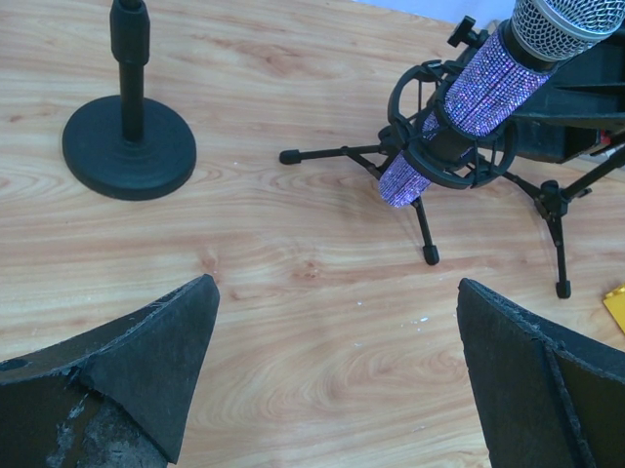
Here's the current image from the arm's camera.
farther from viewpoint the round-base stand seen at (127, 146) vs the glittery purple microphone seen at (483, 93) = round-base stand
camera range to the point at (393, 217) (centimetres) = 46.2
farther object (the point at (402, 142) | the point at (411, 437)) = point at (411, 437)
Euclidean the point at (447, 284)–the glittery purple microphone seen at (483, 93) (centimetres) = 24.6
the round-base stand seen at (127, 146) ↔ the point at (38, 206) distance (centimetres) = 8.4
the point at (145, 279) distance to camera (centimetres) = 34.7
